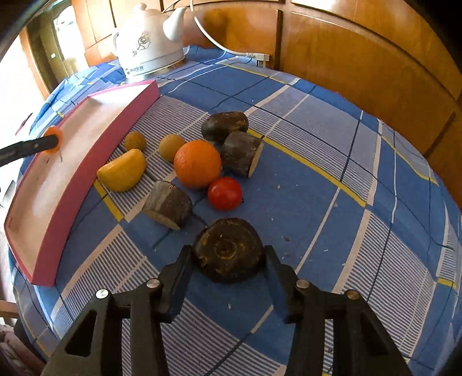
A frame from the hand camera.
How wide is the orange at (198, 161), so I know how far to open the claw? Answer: 3.7 cm
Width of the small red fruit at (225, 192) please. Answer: 2.5 cm
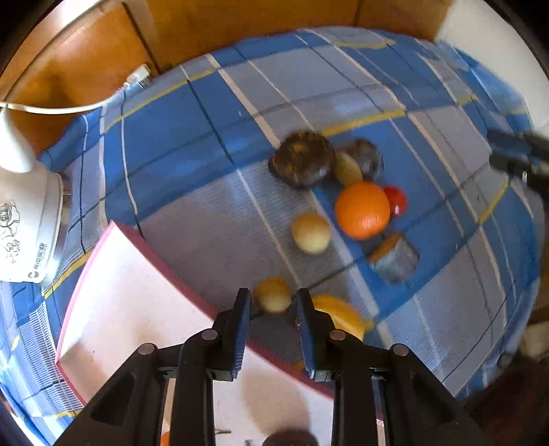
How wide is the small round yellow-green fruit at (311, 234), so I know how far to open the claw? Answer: 2.8 cm
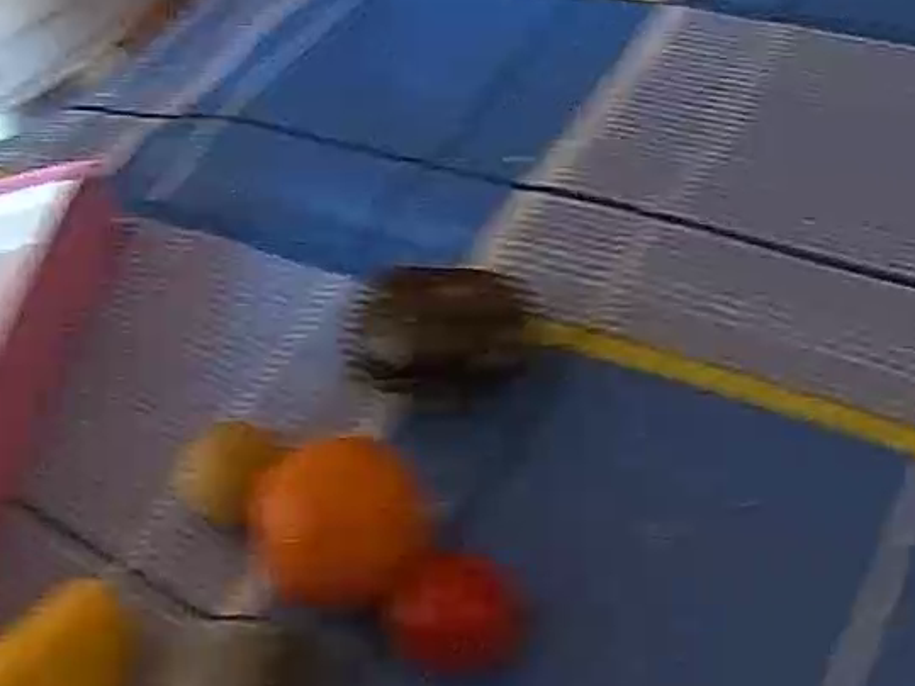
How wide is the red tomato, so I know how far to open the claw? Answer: 3.0 cm
